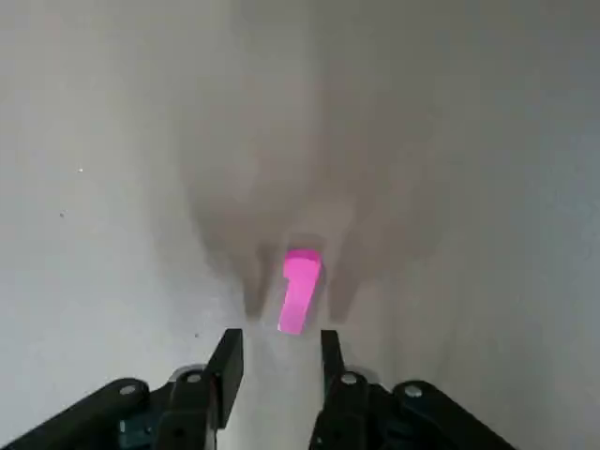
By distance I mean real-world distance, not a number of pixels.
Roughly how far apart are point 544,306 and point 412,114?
10.8cm

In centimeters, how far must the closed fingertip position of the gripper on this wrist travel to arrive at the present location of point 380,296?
5.0

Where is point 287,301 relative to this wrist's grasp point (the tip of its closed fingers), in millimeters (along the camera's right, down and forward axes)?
(2, -19, 5)

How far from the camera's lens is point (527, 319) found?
0.17 metres

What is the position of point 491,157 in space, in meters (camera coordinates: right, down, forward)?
(0.078, -0.030, 0.149)

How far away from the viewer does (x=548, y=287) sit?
0.16 meters

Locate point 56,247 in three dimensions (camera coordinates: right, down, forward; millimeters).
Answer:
(-114, 8, 168)

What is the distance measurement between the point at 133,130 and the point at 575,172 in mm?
185

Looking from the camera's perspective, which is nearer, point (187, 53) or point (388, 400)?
point (388, 400)

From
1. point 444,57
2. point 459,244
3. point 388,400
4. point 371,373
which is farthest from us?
point 371,373

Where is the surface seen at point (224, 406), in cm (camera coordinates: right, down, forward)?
(-2.5, 5.8, 11.8)

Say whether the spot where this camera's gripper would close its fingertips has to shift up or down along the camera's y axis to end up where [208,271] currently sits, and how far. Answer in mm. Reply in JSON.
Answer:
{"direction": "up", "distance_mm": 32}

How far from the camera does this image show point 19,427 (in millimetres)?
198

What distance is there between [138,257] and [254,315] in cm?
6.1

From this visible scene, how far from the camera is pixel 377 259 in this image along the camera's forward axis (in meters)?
0.16

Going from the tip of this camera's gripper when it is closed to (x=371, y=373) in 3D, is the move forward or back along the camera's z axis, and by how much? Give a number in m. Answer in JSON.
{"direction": "forward", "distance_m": 0.024}

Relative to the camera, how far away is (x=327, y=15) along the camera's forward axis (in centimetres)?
13.7

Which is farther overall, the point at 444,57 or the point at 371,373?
the point at 371,373

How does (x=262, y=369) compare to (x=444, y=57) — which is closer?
(x=444, y=57)

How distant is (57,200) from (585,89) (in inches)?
8.85

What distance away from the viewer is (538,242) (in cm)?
15.8

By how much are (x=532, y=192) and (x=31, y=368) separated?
0.26 m

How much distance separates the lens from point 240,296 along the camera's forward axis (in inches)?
6.76

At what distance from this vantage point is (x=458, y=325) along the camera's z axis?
17.1 centimetres

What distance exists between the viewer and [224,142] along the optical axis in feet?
0.50

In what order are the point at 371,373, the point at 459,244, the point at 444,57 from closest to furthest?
the point at 444,57, the point at 459,244, the point at 371,373

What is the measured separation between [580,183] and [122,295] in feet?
0.69
